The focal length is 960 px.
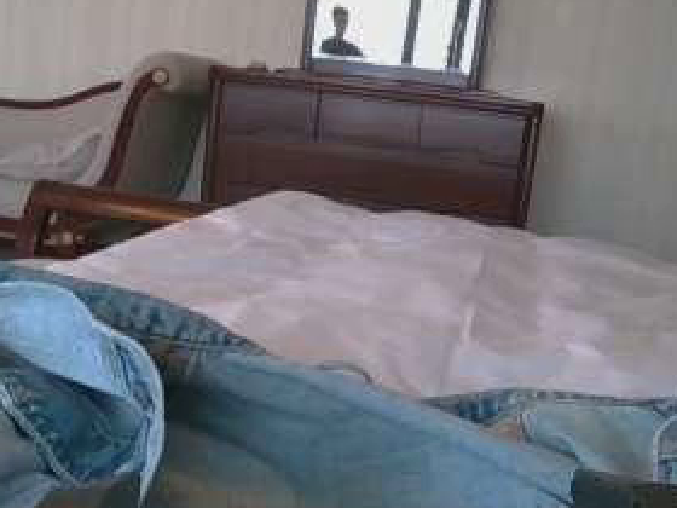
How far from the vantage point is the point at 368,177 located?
10.963 feet

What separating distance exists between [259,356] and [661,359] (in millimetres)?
497

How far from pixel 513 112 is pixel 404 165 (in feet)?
1.33

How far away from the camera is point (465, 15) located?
3646mm

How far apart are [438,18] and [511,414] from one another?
322.5cm

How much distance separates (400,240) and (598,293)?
33.4 centimetres

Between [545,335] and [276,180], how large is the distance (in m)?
2.45

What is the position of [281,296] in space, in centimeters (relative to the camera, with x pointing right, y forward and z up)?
(-6.1, 100.5, -4.5)

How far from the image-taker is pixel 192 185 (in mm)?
3763

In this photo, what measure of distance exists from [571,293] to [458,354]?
0.45 metres

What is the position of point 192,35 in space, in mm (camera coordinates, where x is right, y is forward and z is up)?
(-590, 3835, 878)

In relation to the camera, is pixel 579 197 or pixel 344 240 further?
pixel 579 197

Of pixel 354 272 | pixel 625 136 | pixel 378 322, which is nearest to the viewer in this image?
pixel 378 322

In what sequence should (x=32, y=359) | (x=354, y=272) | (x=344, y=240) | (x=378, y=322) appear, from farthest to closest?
(x=344, y=240) > (x=354, y=272) > (x=378, y=322) > (x=32, y=359)

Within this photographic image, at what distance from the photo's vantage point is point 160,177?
3508 millimetres

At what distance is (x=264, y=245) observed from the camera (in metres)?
1.31

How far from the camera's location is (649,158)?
363.0 cm

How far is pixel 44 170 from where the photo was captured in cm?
331.3

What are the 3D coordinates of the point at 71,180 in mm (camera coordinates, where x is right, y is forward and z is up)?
(-932, 3302, 256)

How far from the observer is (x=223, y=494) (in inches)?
21.22

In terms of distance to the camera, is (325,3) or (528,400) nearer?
(528,400)

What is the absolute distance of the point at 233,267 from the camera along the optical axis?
116.5cm

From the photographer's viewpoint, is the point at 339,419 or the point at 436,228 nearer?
the point at 339,419
